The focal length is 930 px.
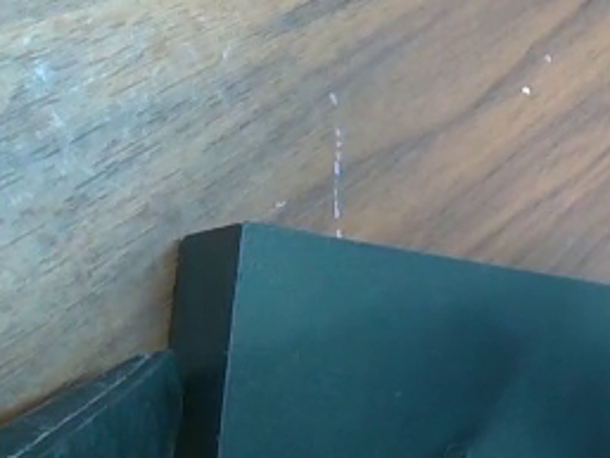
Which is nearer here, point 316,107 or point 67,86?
point 67,86

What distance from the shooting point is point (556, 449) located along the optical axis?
0.564ft

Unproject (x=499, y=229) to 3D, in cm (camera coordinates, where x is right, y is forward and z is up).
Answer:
(4.4, 20.5, 0.0)

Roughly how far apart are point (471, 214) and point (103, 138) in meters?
0.079

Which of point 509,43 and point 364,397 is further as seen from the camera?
point 509,43

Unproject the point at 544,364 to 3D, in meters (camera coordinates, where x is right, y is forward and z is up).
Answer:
(0.046, 0.173, -0.026)

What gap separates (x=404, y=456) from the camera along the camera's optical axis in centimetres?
15.7

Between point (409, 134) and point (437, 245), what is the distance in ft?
0.080

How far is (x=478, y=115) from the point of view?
0.206 m

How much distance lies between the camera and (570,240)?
0.215 meters

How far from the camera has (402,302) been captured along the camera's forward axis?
0.160 m

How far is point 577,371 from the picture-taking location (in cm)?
17.6

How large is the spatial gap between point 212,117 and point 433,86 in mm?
52

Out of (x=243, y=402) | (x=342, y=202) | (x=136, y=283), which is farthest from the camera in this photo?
(x=342, y=202)

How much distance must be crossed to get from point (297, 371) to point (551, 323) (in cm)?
5.5

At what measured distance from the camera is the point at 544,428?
0.562 feet

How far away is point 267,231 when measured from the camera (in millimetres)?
151

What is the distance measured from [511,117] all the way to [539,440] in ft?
0.253

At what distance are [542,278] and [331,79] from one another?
5.8cm

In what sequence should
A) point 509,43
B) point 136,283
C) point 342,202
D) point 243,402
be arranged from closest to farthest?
point 243,402 < point 136,283 < point 342,202 < point 509,43

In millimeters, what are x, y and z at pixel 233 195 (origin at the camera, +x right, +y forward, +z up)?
(-13, 176, 6)

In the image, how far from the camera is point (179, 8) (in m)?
0.175

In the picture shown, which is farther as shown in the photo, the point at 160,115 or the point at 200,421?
the point at 160,115
